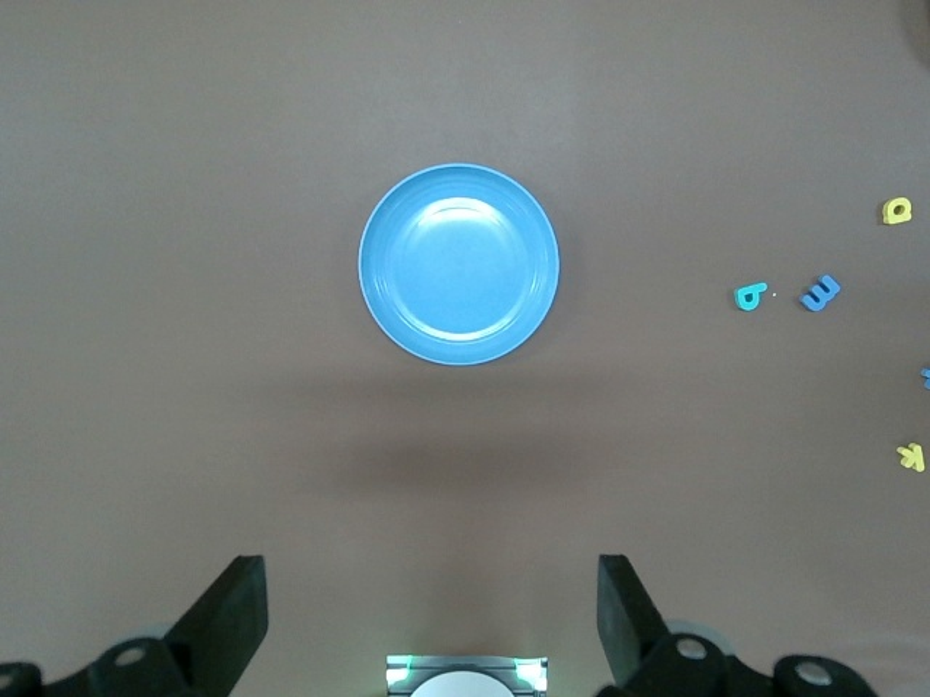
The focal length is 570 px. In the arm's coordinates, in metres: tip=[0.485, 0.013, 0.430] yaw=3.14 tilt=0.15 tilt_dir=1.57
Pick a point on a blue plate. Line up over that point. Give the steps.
Blue plate: at (459, 250)
Where the gripper would land: (459, 316)
Offset right in the image ≈ 0.003 m
Offset up in the image ≈ 0.067 m
Image right, in the arm's axes = (cos(yaw), sin(yaw)) = (cos(3.14), sin(3.14)) = (-1.000, 0.002)
Image up, in the arm's axes = (-sin(yaw), cos(yaw)) = (-0.002, -1.000)
Move = offset right × image right + offset up × image up = 0.003 × (-1.000, 0.002) + 0.067 × (-0.002, -1.000) = (-0.003, -0.067) m
Goal = tip + move = (0.485, 0.013) + (-0.003, -0.067) = (0.482, -0.054) m
Length of the move = √((-0.003)² + (-0.067)²) = 0.067 m
Lined up to begin with (within 0.02 m)? 0.067 ≥ 0.02, so no
